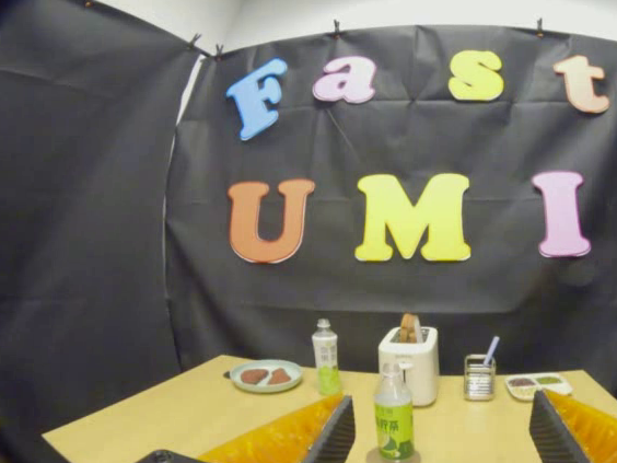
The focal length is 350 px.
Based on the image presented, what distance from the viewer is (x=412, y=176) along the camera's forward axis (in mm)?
1042

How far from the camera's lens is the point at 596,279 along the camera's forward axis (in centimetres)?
75.9

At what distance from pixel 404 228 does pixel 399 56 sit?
0.73 meters

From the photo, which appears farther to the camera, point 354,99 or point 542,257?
point 354,99

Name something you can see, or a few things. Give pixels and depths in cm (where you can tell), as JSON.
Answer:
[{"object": "plate", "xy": [266, 377], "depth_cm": 90.9}, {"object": "white toaster", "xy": [416, 354], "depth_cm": 70.3}, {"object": "flat tray", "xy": [537, 384]}, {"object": "small mesh holder", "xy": [478, 377]}]

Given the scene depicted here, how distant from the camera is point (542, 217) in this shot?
86.0 centimetres

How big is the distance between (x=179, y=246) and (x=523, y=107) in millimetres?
1336

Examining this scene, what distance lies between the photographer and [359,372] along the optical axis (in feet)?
3.33

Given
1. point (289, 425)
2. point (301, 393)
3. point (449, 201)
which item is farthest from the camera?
point (449, 201)

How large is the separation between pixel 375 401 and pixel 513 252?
2.211 feet

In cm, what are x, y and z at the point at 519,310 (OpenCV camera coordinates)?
(58.8, 26.1, 85.1)

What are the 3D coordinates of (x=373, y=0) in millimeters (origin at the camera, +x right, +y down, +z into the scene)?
(146, -1180, 1238)

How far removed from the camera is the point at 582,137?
832mm

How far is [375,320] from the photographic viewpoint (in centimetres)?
101.6

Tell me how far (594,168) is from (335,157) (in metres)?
0.83

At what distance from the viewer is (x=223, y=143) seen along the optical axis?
1.34 meters

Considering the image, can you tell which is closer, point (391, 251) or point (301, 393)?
point (301, 393)

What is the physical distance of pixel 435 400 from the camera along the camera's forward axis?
71.8cm
